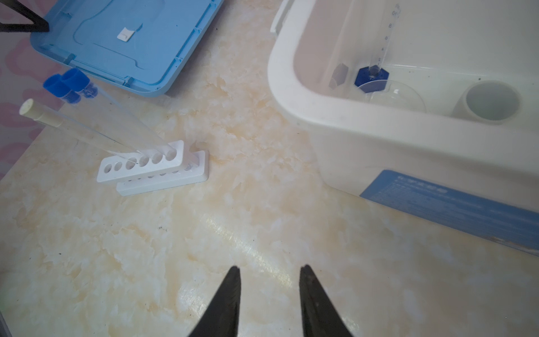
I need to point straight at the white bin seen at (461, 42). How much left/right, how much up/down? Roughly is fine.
Correction is 22 cm right and 11 cm up.
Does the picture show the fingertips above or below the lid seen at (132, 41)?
The fingertips appear below the lid seen at (132, 41) in the picture.
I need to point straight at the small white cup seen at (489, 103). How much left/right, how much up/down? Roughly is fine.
Correction is 23 cm right and 6 cm up.
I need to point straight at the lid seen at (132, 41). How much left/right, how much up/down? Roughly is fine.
Correction is 23 cm left and 13 cm up.
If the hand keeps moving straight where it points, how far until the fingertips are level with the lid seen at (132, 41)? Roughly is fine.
I'd say 33 cm.
